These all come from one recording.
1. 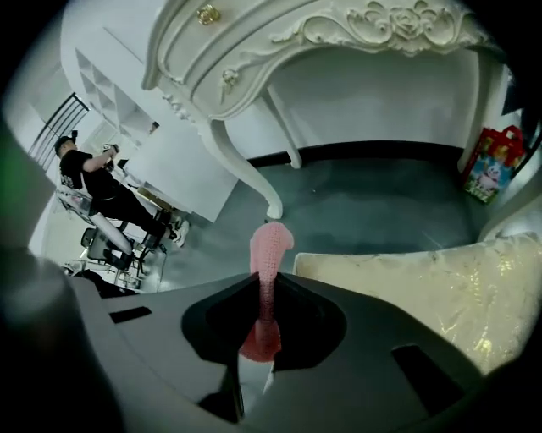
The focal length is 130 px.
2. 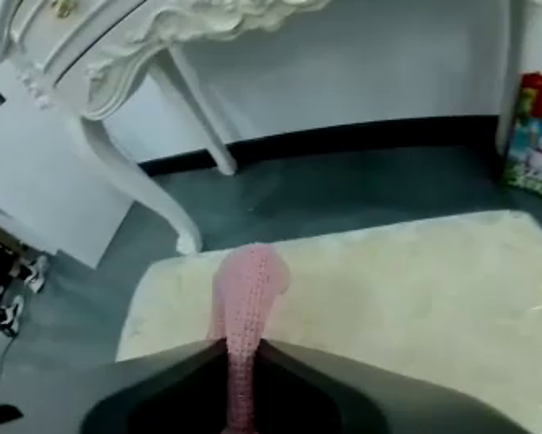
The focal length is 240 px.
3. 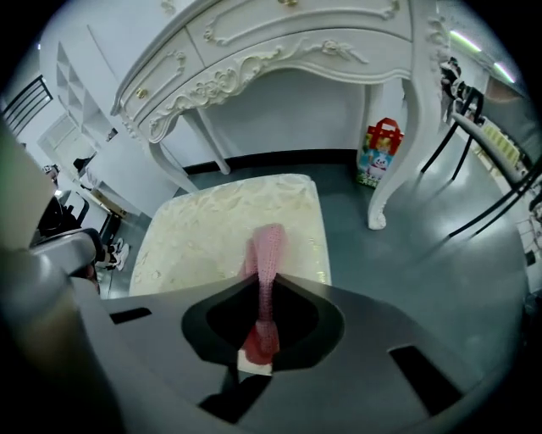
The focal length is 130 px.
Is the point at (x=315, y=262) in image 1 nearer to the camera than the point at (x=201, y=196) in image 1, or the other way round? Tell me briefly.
The point at (x=315, y=262) in image 1 is the nearer one.

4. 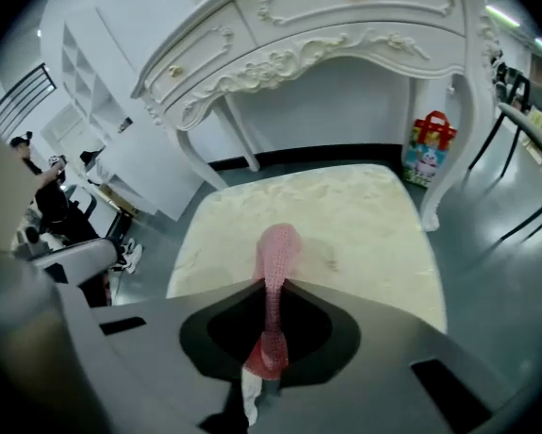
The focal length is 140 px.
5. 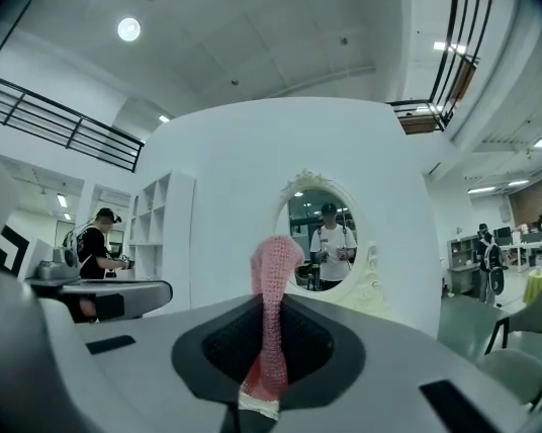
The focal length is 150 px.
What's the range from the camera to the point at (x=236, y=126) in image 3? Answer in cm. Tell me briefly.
That's 68.3 centimetres.

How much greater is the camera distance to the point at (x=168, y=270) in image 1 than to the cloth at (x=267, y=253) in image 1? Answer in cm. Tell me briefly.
Just about 102.3 centimetres.

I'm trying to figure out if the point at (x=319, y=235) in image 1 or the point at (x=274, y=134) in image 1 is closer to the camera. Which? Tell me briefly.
The closer one is the point at (x=319, y=235) in image 1.

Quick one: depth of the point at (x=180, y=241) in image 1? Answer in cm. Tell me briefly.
116.2 centimetres or so.

